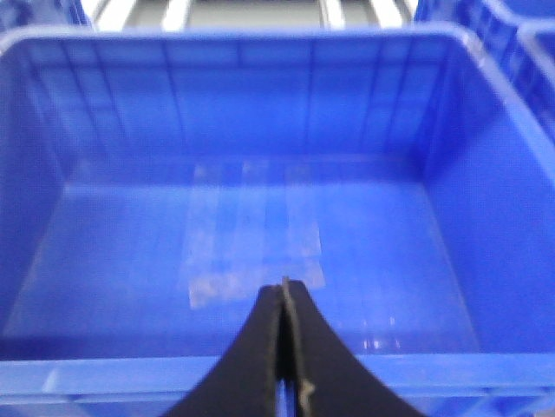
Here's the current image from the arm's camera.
Which is farther away in this picture, the surface at (486, 294) or the surface at (271, 251)?
A: the surface at (271, 251)
B: the surface at (486, 294)
-> A
Which is farther away in this picture, the surface at (89, 49) or the surface at (56, 158)?
A: the surface at (89, 49)
B: the surface at (56, 158)
-> B
Which is farther away in this picture, the surface at (151, 44) or the surface at (367, 194)?
A: the surface at (367, 194)
B: the surface at (151, 44)
-> A
Can you tell how far the surface at (325, 104) is from the camera?
A: 89.8 centimetres
B: 61.7 centimetres
C: 42.3 centimetres
D: 130.8 centimetres
-> C
